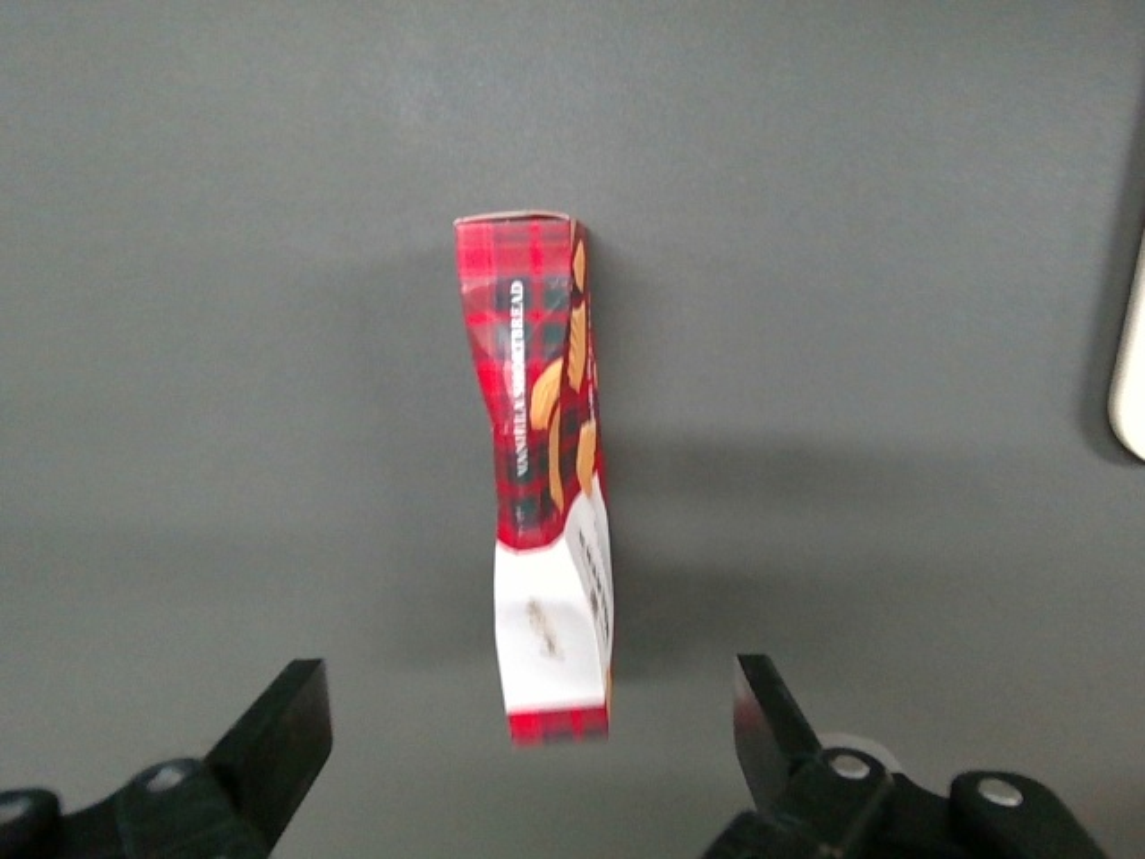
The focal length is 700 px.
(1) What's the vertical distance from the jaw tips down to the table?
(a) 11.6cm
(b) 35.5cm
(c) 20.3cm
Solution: c
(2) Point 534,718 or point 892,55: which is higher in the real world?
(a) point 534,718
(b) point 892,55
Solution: a
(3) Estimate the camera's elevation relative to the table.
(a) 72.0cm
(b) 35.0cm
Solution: b
